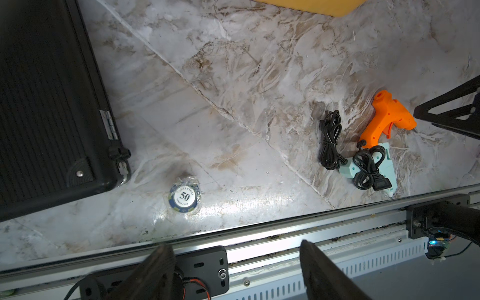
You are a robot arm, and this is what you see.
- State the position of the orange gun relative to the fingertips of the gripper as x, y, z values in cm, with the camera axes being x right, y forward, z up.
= (29.4, 22.2, 12.5)
